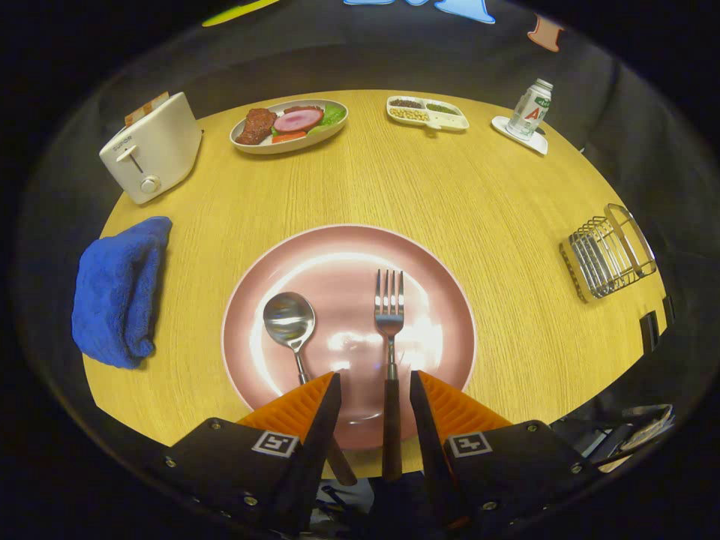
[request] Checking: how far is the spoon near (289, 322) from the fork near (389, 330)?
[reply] about 0.080m
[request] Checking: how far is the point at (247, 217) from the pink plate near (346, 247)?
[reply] about 0.128m
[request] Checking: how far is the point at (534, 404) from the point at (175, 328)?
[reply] about 0.368m
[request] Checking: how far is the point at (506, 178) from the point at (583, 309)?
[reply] about 0.243m
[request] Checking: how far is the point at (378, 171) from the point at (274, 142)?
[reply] about 0.175m
